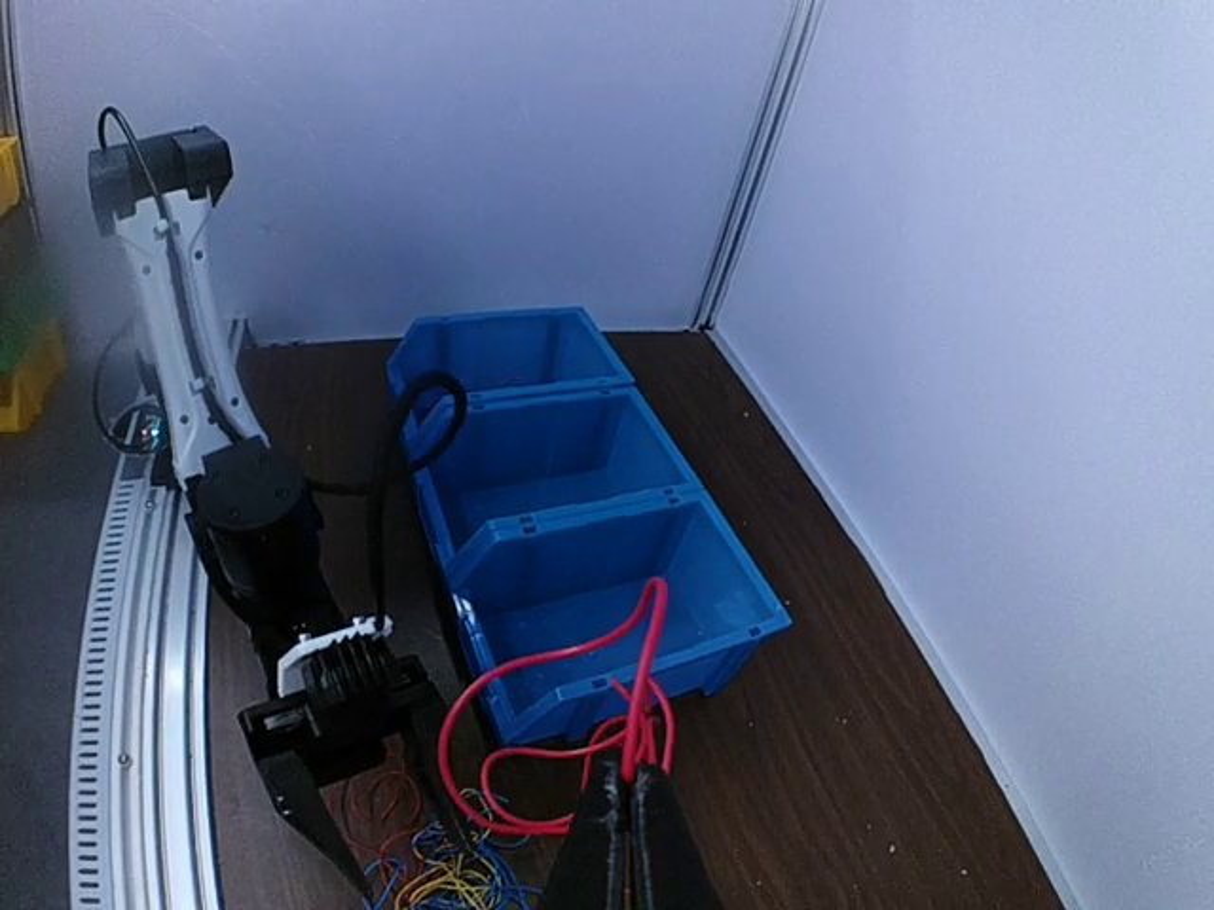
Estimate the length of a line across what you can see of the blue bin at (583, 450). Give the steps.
Actual span ≈ 24.4 cm
Edge pixels: (419, 508), (656, 420)
Span in the image = √((656 − 419)² + (508 − 420)²) = 253 px
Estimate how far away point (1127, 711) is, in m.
0.42
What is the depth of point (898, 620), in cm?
66.3
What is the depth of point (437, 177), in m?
0.75
